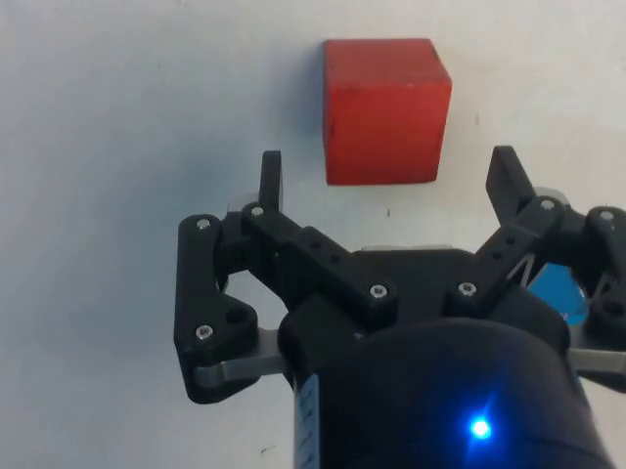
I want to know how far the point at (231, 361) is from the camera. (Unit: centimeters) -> I'd say 14.3 centimeters.
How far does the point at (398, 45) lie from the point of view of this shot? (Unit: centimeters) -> Maybe 26.7 centimeters.
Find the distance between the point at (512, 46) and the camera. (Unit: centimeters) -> The point at (512, 46) sits about 27.9 centimeters away.
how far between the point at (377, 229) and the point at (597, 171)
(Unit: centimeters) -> The distance is about 12.2 centimeters.
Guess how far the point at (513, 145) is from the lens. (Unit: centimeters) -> About 31.1 centimeters.
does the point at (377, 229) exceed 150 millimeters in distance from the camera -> yep
